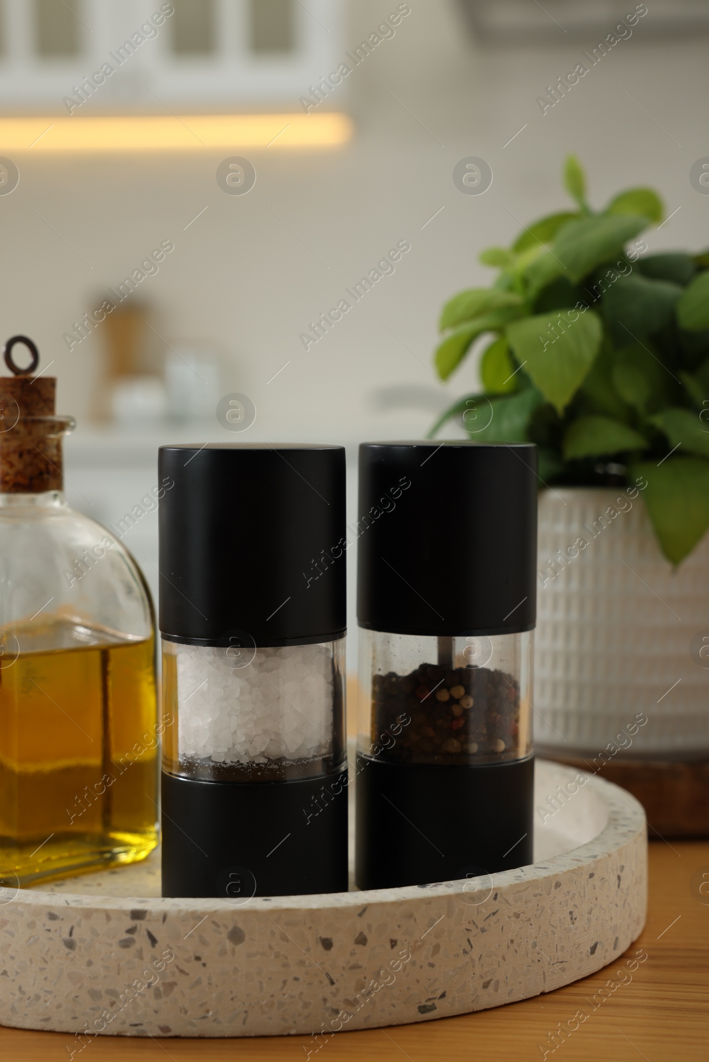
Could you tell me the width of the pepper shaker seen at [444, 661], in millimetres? 53 millimetres
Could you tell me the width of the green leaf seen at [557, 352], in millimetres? 30 millimetres
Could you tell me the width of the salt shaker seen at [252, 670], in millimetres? 53 millimetres
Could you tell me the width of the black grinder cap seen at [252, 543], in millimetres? 54 millimetres
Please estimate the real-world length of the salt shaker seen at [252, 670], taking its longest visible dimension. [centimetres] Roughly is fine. 13 centimetres
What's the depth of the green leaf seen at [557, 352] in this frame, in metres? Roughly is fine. 0.55 metres
